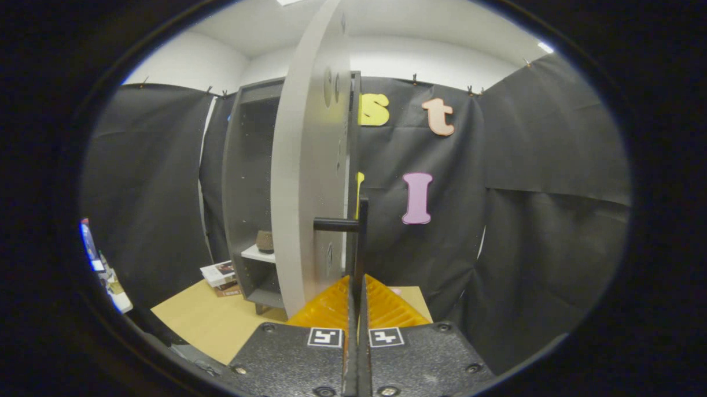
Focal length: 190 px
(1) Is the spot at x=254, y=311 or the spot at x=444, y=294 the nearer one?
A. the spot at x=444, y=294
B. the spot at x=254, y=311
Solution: B
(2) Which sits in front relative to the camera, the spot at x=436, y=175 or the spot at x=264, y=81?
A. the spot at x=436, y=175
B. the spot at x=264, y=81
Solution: B
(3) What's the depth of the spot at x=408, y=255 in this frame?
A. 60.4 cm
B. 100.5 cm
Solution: B
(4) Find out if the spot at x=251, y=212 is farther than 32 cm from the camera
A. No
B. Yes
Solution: B
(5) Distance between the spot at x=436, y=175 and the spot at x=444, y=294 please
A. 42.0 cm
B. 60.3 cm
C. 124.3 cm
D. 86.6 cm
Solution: D
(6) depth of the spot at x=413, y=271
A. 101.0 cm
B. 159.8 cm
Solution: A
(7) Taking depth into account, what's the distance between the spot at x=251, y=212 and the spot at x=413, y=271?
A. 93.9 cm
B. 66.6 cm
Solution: A
